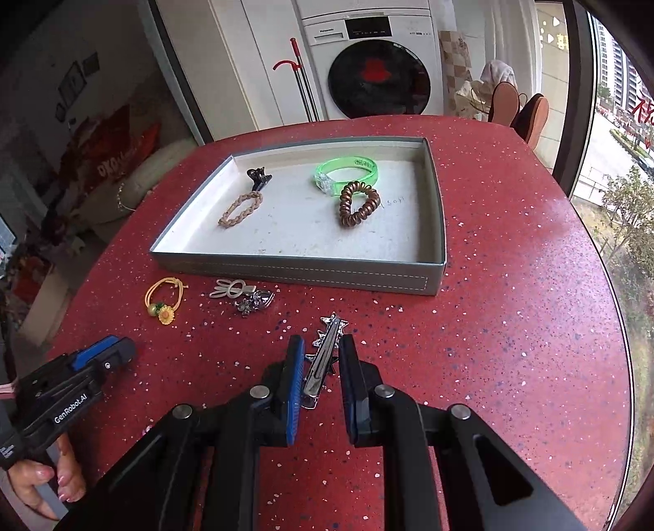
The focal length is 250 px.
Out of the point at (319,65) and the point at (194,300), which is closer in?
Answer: The point at (194,300), I think.
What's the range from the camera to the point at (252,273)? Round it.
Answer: Around 0.21 m.
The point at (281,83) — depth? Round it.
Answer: Its depth is about 1.08 m.
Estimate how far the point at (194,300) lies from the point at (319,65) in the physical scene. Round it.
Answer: ~1.26 m
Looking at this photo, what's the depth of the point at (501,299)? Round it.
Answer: 0.16 m from the camera.
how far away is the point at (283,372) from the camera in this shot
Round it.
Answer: 0.08 m.
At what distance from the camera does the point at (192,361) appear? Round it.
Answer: 0.18 m, roughly.
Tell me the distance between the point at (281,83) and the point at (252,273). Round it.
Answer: My estimate is 1.32 m.
